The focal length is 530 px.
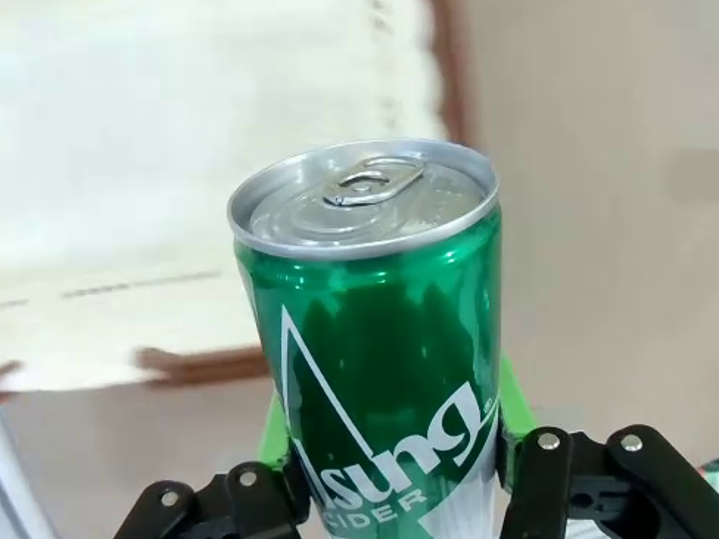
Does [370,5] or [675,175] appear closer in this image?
[370,5]

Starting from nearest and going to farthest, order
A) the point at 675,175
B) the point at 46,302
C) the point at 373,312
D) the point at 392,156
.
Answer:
the point at 373,312 < the point at 392,156 < the point at 46,302 < the point at 675,175

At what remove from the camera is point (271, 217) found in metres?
0.098

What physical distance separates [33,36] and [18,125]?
0.241ft

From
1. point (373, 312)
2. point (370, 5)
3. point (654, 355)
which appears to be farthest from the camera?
point (654, 355)

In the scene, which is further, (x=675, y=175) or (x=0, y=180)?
(x=675, y=175)

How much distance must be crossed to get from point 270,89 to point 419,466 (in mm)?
336

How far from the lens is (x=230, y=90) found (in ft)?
1.231

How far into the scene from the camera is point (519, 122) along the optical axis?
41.1 centimetres

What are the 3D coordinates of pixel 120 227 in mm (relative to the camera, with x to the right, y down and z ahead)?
(-187, -32, 390)

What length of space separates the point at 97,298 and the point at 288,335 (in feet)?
0.967

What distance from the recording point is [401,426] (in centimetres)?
9.6

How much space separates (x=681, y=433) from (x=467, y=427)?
573 mm

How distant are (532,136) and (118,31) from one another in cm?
34.0

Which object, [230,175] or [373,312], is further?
[230,175]

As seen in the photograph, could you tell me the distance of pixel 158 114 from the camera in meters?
0.373

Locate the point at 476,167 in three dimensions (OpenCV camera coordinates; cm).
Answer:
(2.4, -2.1, 10.4)

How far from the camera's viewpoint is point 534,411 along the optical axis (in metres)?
0.484

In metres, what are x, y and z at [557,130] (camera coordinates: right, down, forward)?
(0.165, -0.116, 0.416)

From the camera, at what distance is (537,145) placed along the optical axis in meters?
0.417

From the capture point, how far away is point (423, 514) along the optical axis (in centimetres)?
10.8

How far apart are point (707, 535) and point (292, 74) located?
1.239 feet

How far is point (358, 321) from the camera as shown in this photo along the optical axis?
8.8 centimetres
